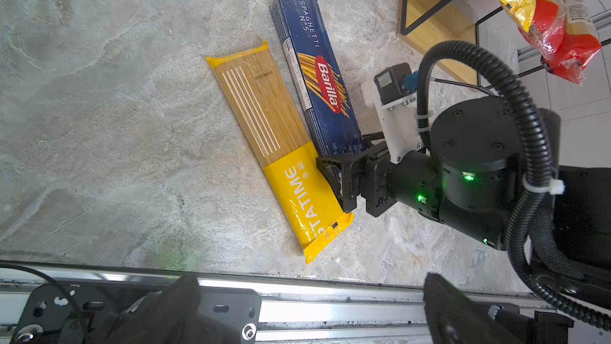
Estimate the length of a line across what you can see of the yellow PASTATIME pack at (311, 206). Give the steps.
True size ≈ 12.2 cm
Edges: (283, 156), (331, 241)
Apparent size = √((331 − 283)² + (241 − 156)²) = 98 px
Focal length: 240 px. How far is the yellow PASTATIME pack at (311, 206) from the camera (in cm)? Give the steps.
Distance from the camera = focal length × true size ÷ apparent size = 240 × 12.2 ÷ 98 = 29.9 cm
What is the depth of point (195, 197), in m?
0.27
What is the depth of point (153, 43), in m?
0.28
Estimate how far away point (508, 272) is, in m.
0.57
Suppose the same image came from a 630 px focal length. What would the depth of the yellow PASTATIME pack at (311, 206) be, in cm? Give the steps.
Distance from the camera = focal length × true size ÷ apparent size = 630 × 12.2 ÷ 98 = 78.4 cm
